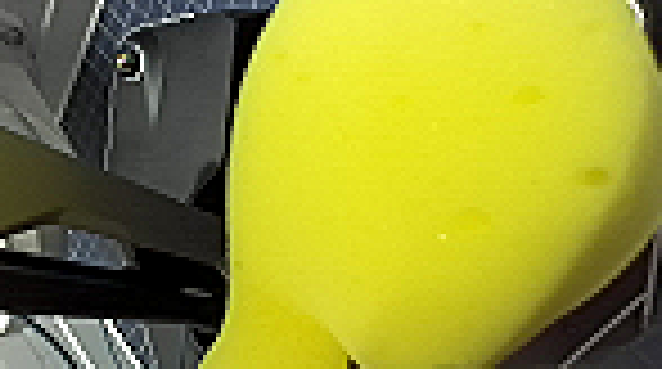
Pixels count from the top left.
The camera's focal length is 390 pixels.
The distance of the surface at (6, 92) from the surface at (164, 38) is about 58.7 centimetres.
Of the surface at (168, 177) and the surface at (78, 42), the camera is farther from the surface at (78, 42).
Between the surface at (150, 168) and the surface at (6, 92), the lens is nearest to the surface at (150, 168).
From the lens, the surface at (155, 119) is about 54.4 centimetres away.
